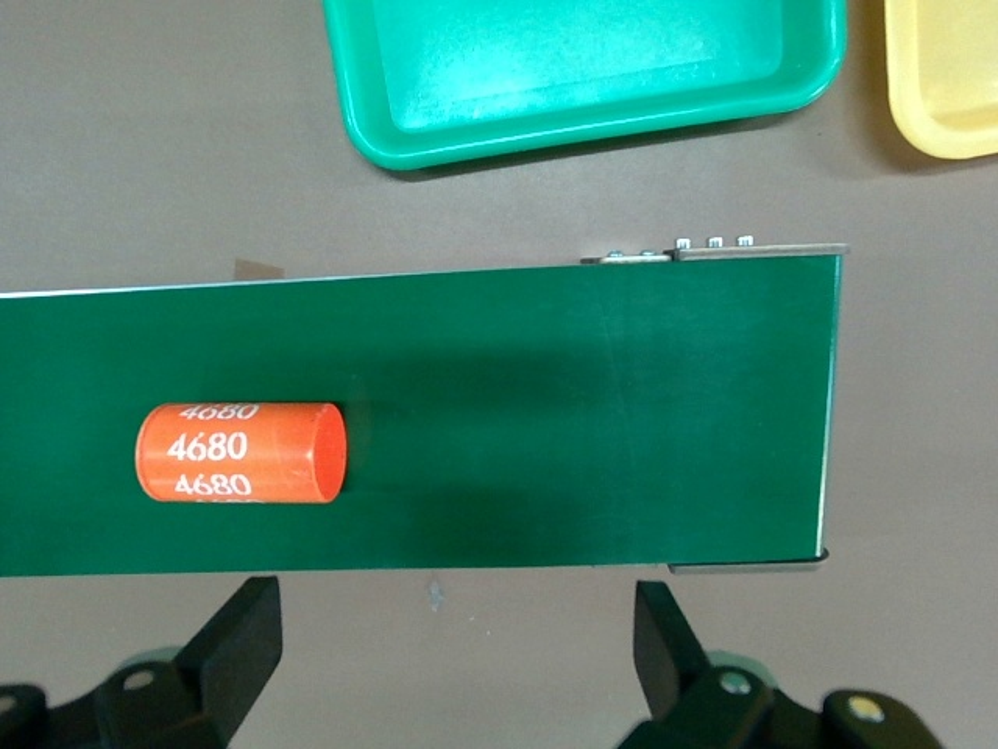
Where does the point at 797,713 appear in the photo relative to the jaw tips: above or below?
below
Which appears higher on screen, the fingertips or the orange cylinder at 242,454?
the orange cylinder at 242,454
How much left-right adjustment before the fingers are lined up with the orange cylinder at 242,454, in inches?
left: 4.1
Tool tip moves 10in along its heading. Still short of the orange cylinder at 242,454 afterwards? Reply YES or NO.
NO
